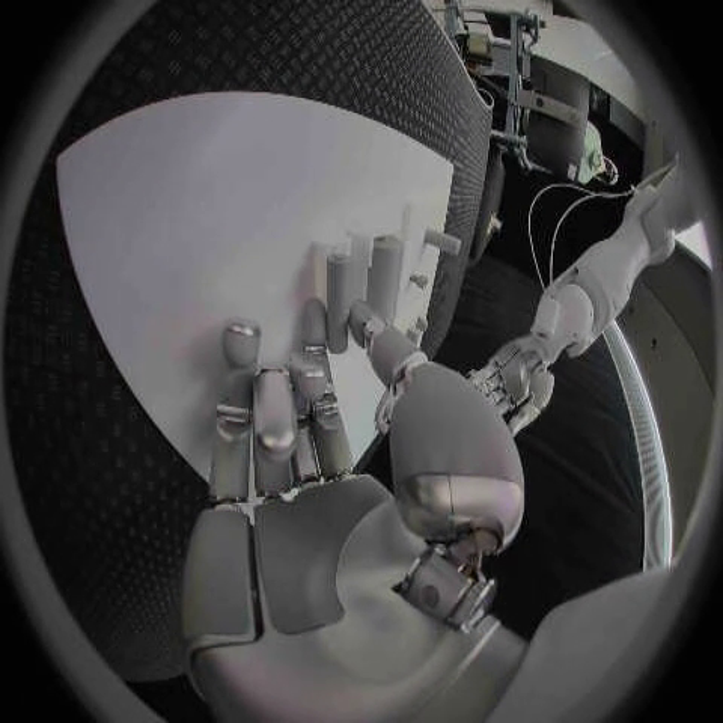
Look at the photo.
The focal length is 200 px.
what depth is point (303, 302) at 12.9 cm
